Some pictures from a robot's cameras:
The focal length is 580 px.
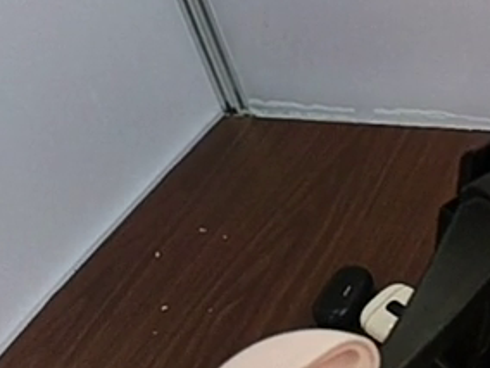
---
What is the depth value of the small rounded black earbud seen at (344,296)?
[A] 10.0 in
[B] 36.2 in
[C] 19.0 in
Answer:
C
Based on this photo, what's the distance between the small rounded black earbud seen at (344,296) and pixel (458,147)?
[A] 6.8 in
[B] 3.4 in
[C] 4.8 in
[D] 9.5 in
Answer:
D
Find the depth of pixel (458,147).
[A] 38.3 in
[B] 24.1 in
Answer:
B
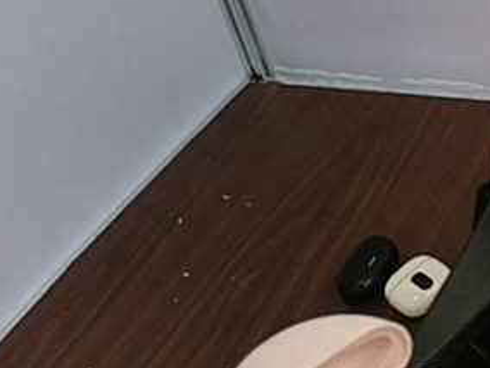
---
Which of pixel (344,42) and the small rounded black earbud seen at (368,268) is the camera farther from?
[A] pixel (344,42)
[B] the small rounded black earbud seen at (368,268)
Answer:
A
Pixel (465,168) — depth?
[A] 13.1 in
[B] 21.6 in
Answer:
B
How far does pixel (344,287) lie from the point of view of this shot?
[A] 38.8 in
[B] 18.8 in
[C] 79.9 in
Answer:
B
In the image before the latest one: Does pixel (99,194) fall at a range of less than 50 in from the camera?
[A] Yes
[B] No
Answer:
A
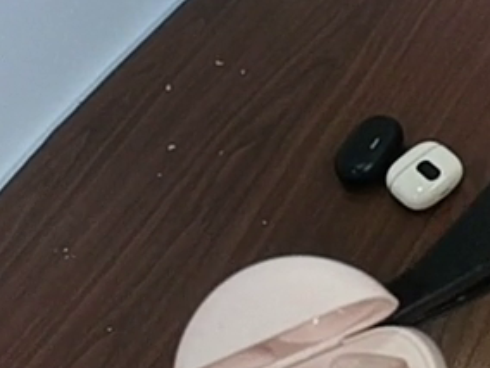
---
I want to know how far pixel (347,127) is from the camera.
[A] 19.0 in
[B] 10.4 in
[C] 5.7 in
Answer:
A
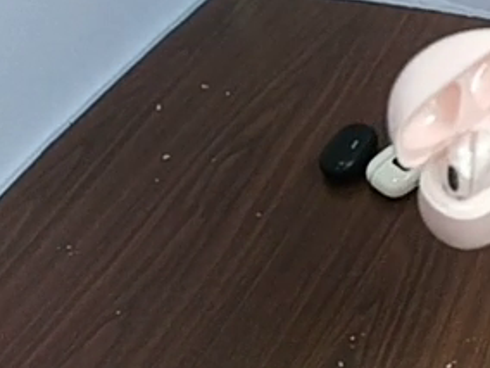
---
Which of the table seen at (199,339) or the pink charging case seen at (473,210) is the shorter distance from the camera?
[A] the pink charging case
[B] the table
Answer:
A
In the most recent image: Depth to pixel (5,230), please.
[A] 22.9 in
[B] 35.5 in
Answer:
A
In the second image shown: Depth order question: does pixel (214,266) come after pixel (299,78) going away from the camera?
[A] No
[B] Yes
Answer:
A
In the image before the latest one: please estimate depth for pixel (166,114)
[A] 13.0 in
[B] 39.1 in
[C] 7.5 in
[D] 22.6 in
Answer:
D
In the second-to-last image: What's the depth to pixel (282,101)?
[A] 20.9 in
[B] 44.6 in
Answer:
A
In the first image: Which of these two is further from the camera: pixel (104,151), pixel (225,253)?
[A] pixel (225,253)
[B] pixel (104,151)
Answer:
B
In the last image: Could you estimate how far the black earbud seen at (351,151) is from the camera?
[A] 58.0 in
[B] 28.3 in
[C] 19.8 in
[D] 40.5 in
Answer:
C
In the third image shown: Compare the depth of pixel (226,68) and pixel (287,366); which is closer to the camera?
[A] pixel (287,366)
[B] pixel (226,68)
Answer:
A
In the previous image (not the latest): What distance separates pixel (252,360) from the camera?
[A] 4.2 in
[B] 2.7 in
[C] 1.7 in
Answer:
A
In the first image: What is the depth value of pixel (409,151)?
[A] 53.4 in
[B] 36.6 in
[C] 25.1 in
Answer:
C
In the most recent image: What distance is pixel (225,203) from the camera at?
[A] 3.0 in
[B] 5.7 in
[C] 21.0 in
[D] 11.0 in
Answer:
C
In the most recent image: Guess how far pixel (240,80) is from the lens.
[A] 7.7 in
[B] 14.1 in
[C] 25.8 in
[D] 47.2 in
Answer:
C
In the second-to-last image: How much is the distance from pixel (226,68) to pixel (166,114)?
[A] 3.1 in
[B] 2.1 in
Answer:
A
